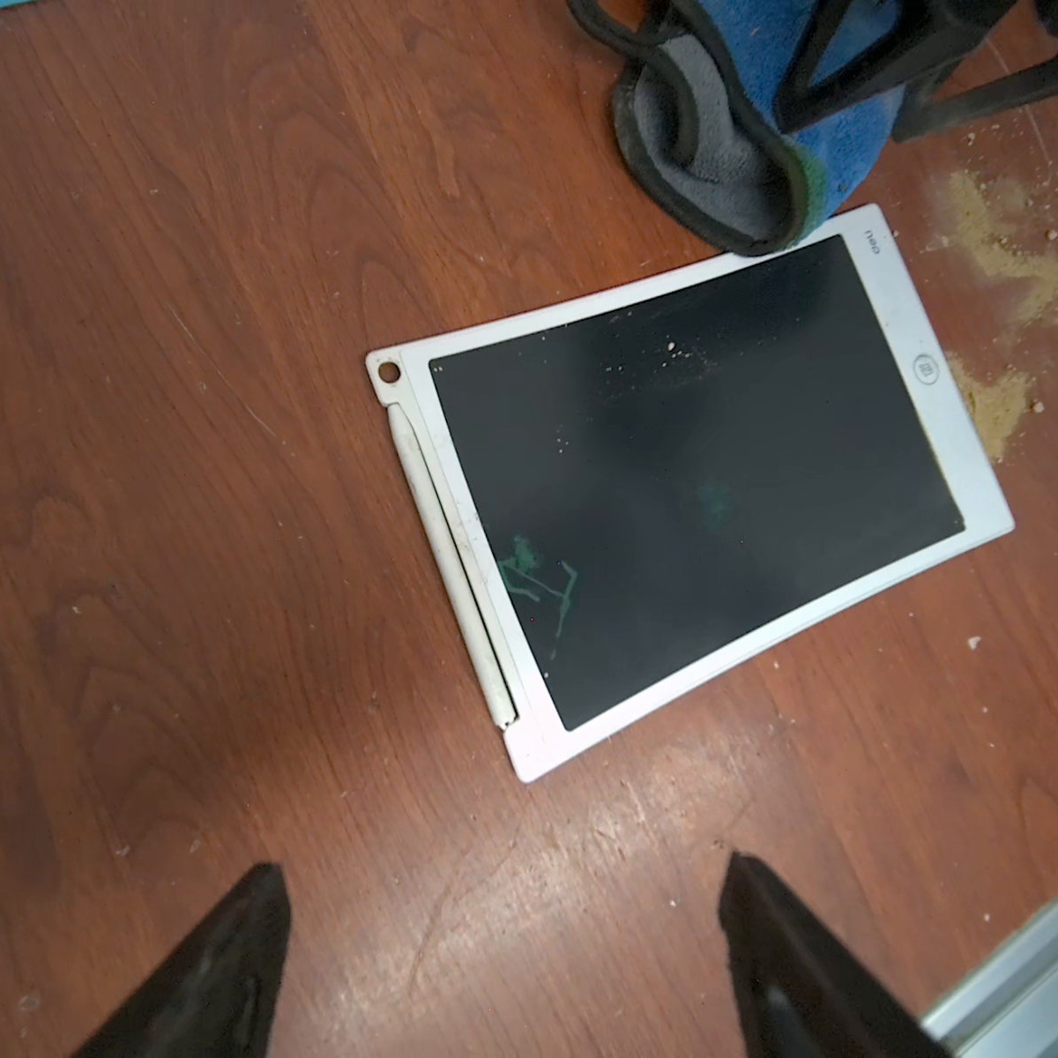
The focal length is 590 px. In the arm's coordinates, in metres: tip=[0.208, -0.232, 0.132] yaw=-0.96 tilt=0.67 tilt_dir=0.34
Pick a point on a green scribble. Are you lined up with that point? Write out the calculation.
Green scribble: at (539, 578)
Going straight down, the gripper lands at: (439, 760)
Error right in the picture ≈ 0.035 m
Error up in the picture ≈ 0.061 m
Picture right, in the arm's axes = (cos(yaw), sin(yaw)) = (cos(-0.96), sin(-0.96)) = (0.574, -0.819)
Picture up, in the arm's axes = (-sin(yaw), cos(yaw)) = (0.819, 0.574)
Move = error right × picture right + error up × picture up = 0.035 × (0.574, -0.819) + 0.061 × (0.819, 0.574) = (0.070, 0.006) m
Target = tip + move = (0.208, -0.232) + (0.070, 0.006) = (0.278, -0.226) m
Length of the move = √(0.070² + 0.006²) = 0.070 m
Lined up (within 0.02 m)? 0.070 ≥ 0.02, so no
